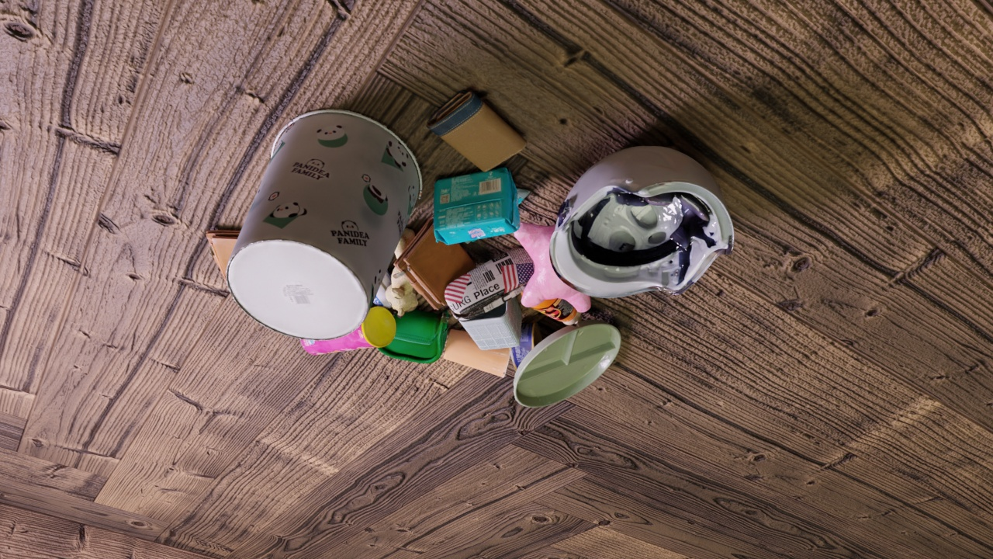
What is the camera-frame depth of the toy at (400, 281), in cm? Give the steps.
Opposite edges: (405, 229), (409, 311)
Actual size across the line of sight ≈ 13.8 cm
Size in pixels = √((409 - 405)² + (311 - 229)²) = 82 px
Focal length ≈ 710 px
Depth = focal length · actual size / size in pixels = 710 · 13.8 / 82 = 119.5 cm
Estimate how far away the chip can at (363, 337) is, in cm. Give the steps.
Opposite edges: (307, 353), (393, 314)
Actual size across the line of sight ≈ 17.2 cm
Size in pixels = √((393 - 307)² + (353 - 314)²) = 94 px
Depth = focal length · actual size / size in pixels = 710 · 17.2 / 94 = 129.9 cm
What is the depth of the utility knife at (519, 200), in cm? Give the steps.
Opposite edges: (522, 189), (482, 238)
Actual size across the line of sight ≈ 10.0 cm
Size in pixels = √((522 - 482)² + (238 - 189)²) = 63 px
Depth = focal length · actual size / size in pixels = 710 · 10.0 / 63 = 112.7 cm
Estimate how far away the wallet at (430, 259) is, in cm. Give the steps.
Opposite edges: (396, 262), (446, 305)
Actual size across the line of sight ≈ 10.8 cm
Size in pixels = √((446 - 396)² + (305 - 262)²) = 66 px
Depth = focal length · actual size / size in pixels = 710 · 10.8 / 66 = 116.2 cm
